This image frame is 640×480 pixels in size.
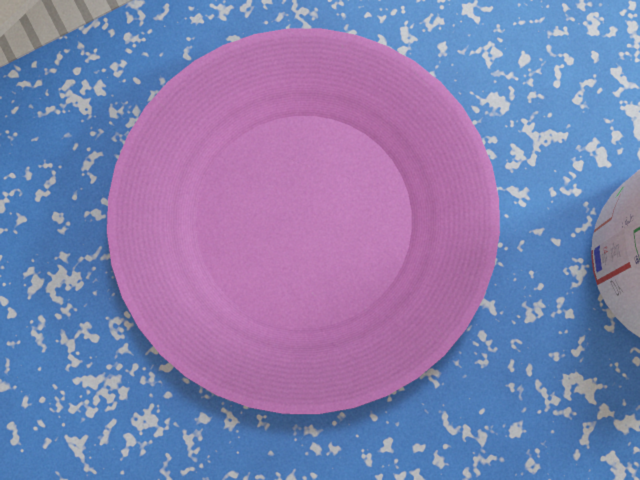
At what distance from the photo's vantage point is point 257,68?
0.457m

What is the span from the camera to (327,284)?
449 mm

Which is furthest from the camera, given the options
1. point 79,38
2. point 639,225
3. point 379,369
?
point 79,38

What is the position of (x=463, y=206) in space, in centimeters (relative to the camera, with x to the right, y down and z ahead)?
(5.9, -1.4, 44.6)

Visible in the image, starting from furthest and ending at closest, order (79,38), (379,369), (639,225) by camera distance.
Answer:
(79,38)
(379,369)
(639,225)

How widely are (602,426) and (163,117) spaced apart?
8.68 inches

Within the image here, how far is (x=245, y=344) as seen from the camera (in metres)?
0.440

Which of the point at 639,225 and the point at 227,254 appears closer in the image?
the point at 639,225

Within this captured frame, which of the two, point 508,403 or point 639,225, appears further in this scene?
point 508,403

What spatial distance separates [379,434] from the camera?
1.453 ft

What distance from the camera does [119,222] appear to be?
44.5 cm

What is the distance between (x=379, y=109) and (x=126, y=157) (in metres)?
0.107

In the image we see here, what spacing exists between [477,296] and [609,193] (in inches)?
2.97

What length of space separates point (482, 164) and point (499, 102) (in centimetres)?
3.5

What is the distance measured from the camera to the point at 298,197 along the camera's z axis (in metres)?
0.456

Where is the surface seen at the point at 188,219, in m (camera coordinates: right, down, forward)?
(-0.055, -0.009, 0.453)

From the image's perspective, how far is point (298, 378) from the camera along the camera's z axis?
0.435 metres

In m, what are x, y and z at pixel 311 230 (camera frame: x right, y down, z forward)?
(-0.004, -0.004, 0.453)

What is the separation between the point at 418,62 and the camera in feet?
1.539

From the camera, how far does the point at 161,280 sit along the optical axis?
443 mm

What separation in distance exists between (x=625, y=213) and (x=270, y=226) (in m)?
0.144

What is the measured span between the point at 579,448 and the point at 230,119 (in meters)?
0.198
